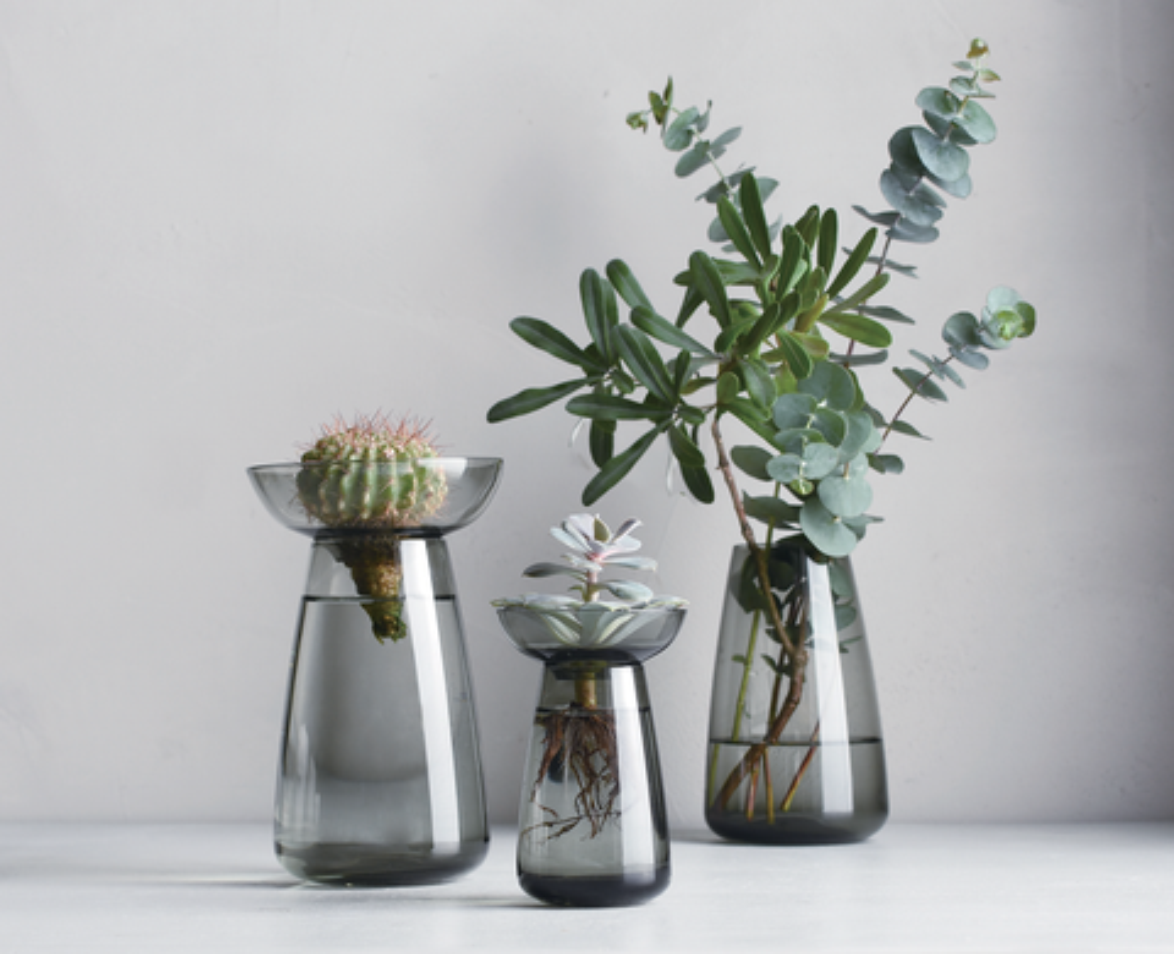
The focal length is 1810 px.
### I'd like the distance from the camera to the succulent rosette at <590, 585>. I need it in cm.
approximately 81.0 cm

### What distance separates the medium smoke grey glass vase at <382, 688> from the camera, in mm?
approximately 828 mm

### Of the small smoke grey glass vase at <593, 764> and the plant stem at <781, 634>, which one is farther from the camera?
the plant stem

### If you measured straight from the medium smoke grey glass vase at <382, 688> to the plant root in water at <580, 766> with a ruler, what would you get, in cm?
approximately 11.6 cm

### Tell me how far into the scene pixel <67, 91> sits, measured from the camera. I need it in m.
approximately 1.065 m

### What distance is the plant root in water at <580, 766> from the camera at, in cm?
approximately 75.9 cm

